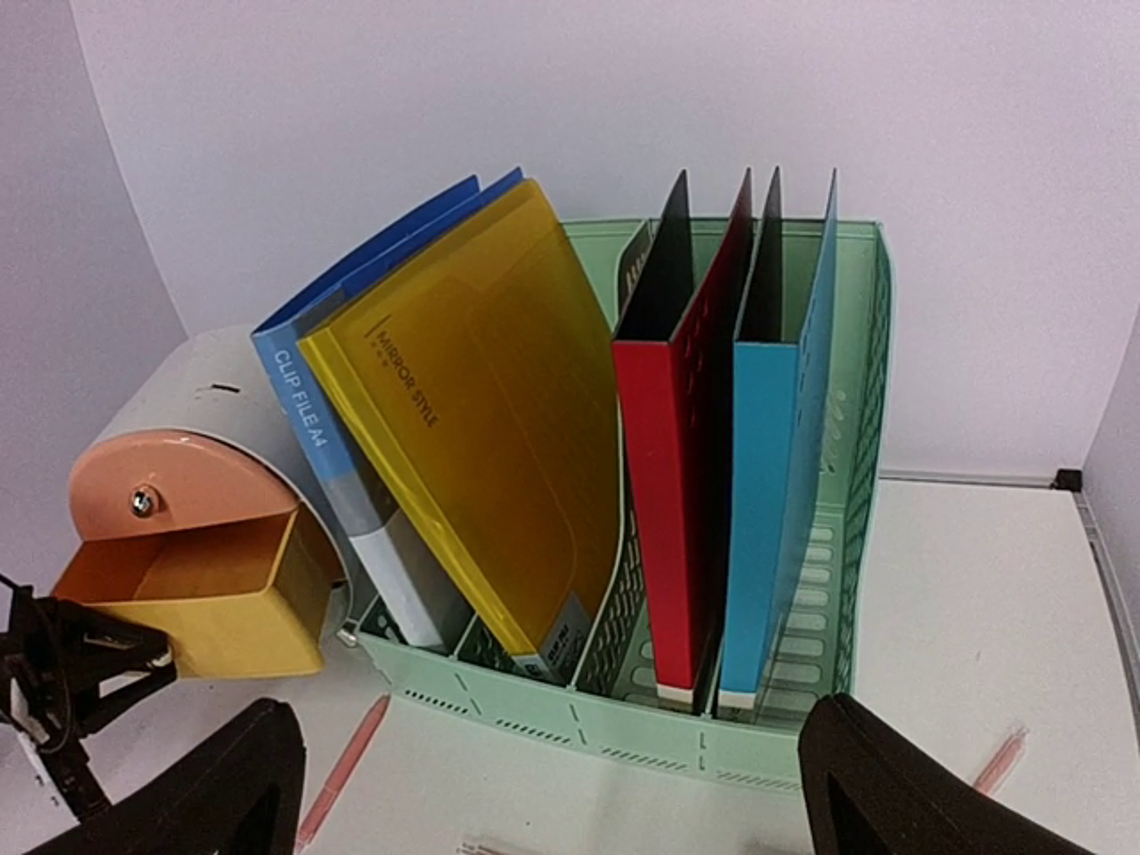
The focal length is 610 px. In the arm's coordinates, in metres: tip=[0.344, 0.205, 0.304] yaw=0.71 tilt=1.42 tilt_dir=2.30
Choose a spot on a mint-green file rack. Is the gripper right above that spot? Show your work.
Mint-green file rack: pixel (713, 740)
Where the gripper would land: below the image
Gap right in the image ≈ 0.050 m
Gap up in the image ≈ 0.104 m
Image right, in the arm's axes = (cos(yaw), sin(yaw)) = (cos(0.71), sin(0.71)) = (0.758, 0.652)
Image up, in the arm's axes = (-sin(yaw), cos(yaw)) = (-0.652, 0.758)
Move = gap right · image right + gap up · image up = 0.050 · (0.758, 0.652) + 0.104 · (-0.652, 0.758) = (-0.030, 0.111) m
New position = tip + move = (0.344, 0.205) + (-0.030, 0.111) = (0.314, 0.316) m
Distance to move = √((-0.030)² + 0.111²) = 0.115 m
Lined up (within 0.02 m)? 0.115 ≥ 0.02, so no
